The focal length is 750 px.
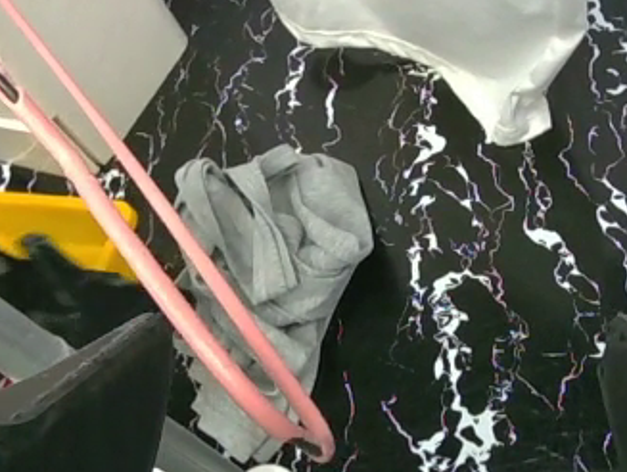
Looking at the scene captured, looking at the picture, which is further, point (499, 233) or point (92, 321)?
point (499, 233)

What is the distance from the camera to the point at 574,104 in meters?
0.61

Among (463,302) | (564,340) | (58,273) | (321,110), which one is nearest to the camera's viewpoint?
(58,273)

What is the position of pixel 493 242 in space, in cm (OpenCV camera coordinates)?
(13.8, 0.5, 56.6)

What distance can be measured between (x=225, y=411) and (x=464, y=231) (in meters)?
0.23

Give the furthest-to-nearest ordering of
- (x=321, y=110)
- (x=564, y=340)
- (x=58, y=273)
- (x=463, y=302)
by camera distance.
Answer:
(x=321, y=110)
(x=463, y=302)
(x=564, y=340)
(x=58, y=273)

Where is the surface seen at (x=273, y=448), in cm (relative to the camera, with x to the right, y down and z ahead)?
(-2.8, 15.1, 54.0)

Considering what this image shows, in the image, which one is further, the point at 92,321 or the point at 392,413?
the point at 392,413

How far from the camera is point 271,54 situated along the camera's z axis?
0.77 meters

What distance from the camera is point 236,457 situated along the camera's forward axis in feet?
1.77

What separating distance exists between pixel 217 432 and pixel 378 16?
378 millimetres

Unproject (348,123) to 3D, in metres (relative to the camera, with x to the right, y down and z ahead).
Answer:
(0.032, -0.102, 0.683)

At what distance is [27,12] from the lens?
0.65m

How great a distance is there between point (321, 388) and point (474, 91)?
282 mm

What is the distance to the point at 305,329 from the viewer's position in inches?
21.54

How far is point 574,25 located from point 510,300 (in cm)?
19.8

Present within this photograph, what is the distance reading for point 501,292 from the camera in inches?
21.36

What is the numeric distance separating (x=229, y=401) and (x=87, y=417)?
46.1 centimetres

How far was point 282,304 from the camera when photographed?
0.53 metres

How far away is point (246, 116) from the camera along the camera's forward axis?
2.403ft

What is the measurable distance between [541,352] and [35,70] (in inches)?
19.15

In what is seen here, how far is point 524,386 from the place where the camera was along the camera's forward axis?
0.50 meters

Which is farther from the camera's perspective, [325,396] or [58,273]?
[325,396]
